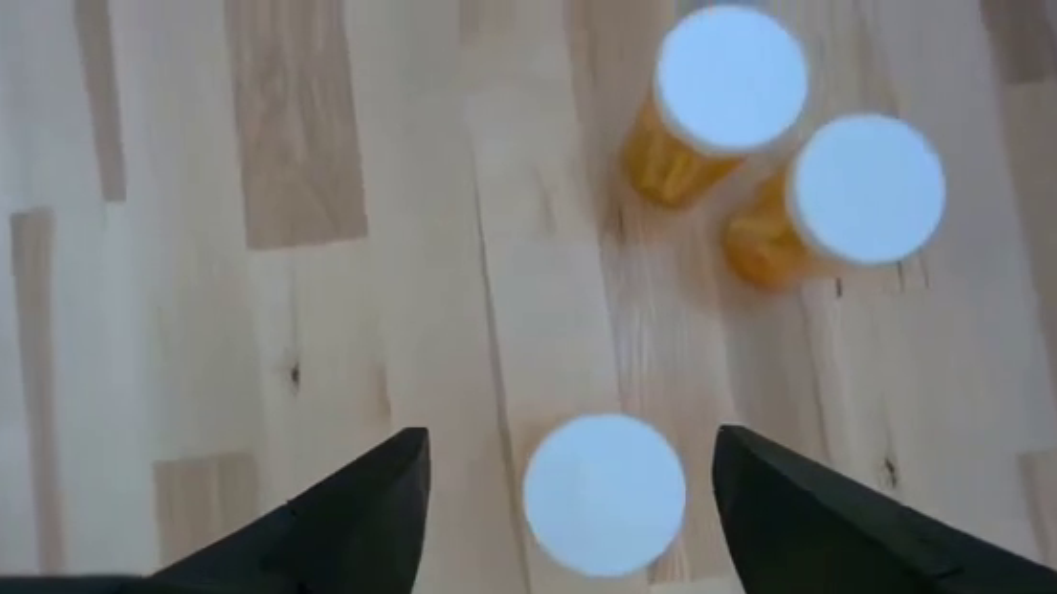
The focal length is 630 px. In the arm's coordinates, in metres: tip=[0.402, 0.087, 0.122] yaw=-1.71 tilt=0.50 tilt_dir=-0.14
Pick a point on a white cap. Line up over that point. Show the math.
White cap: at (606, 472)
Going straight down, the gripper lands at: (556, 449)
Error right in the picture ≈ 0.014 m
Error up in the picture ≈ -0.006 m
Picture right, in the arm's axes = (cos(yaw), sin(yaw)) = (cos(-1.71), sin(-1.71)) = (-0.139, -0.990)
Picture up, in the arm's axes = (-sin(yaw), cos(yaw)) = (0.990, -0.139)
Move = error right × picture right + error up × picture up = 0.014 × (-0.139, -0.990) + (-0.006) × (0.990, -0.139) = (-0.008, -0.013) m
New position = tip + move = (0.402, 0.087) + (-0.008, -0.013) = (0.394, 0.074) m
Distance to move = √((-0.008)² + (-0.013)²) = 0.015 m
Lined up before moving (within 0.02 m)? 0.015 < 0.02, so yes
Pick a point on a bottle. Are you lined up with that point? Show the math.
Bottle: at (724, 104)
Going straight down, the gripper lands at: (556, 449)
Error right in the picture ≈ 0.050 m
Error up in the picture ≈ 0.100 m
Picture right, in the arm's axes = (cos(yaw), sin(yaw)) = (cos(-1.71), sin(-1.71)) = (-0.139, -0.990)
Picture up, in the arm's axes = (-sin(yaw), cos(yaw)) = (0.990, -0.139)
Move = error right × picture right + error up × picture up = 0.050 × (-0.139, -0.990) + 0.100 × (0.990, -0.139) = (0.092, -0.063) m
New position = tip + move = (0.402, 0.087) + (0.092, -0.063) = (0.494, 0.024) m
Distance to move = √(0.092² + (-0.063)²) = 0.112 m
Lined up (within 0.02 m)? 0.112 ≥ 0.02, so no
